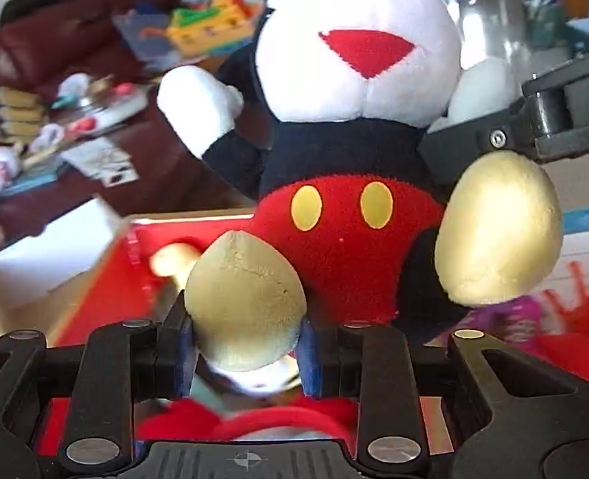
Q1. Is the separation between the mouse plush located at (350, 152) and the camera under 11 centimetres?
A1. no

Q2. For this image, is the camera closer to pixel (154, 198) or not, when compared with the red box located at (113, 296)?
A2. no

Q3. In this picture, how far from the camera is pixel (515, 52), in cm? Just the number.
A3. 256.0

